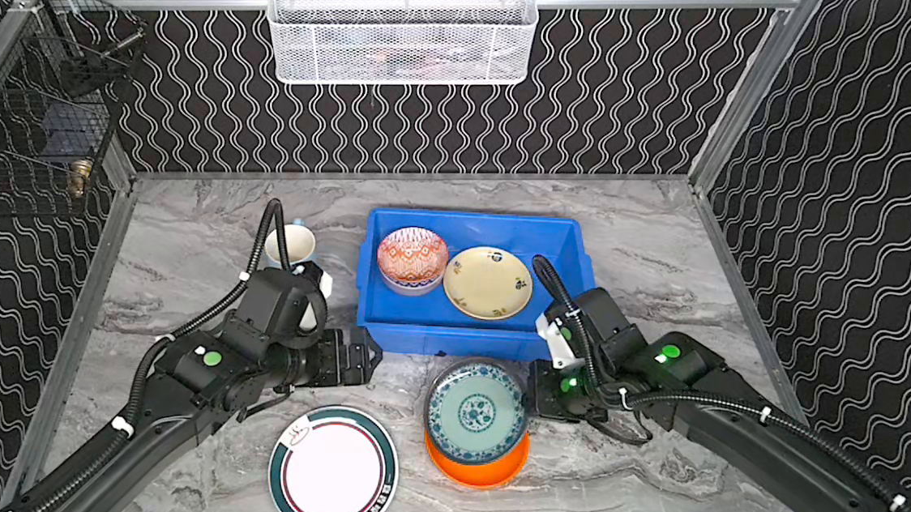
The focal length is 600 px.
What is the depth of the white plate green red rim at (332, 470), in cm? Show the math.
Edge pixels: (274, 500), (391, 441)
Real size ≈ 17.9 cm
Size in pixels = √((391 - 274)² + (500 - 441)²) = 131 px
Depth = focal length × real size / size in pixels = 600 × 17.9 / 131 = 82.0 cm
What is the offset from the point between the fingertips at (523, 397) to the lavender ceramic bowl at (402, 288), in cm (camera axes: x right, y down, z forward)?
-15.6, -13.2, 16.8
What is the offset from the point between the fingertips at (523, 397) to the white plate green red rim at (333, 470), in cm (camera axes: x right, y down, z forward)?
-25.7, 11.3, 4.0
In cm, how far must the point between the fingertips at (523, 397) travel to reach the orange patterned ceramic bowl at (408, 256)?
33.0
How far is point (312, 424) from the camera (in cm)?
89.1
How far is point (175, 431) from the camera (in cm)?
49.8
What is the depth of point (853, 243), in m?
0.85
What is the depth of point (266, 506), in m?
0.83
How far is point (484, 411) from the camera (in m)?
0.83
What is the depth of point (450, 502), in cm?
83.6
